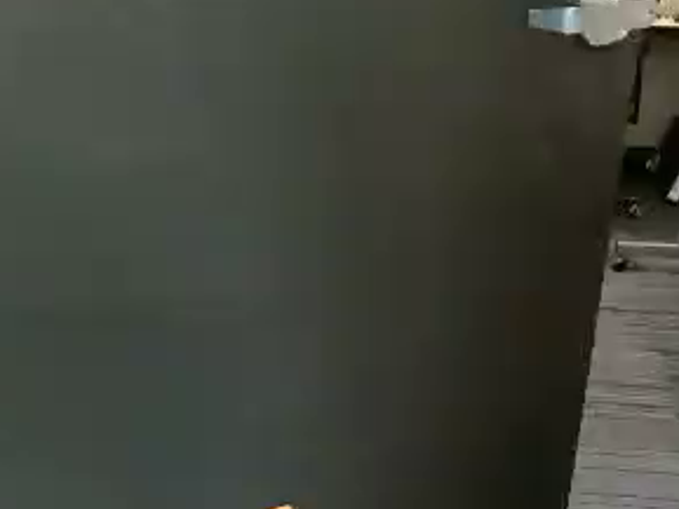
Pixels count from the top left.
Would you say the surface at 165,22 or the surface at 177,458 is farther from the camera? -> the surface at 177,458
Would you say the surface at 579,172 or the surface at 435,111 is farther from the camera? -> the surface at 579,172
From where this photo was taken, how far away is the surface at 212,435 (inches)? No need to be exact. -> approx. 27 inches
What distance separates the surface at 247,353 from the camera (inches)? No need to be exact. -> approx. 26 inches
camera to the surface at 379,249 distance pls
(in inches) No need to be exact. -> approx. 27 inches
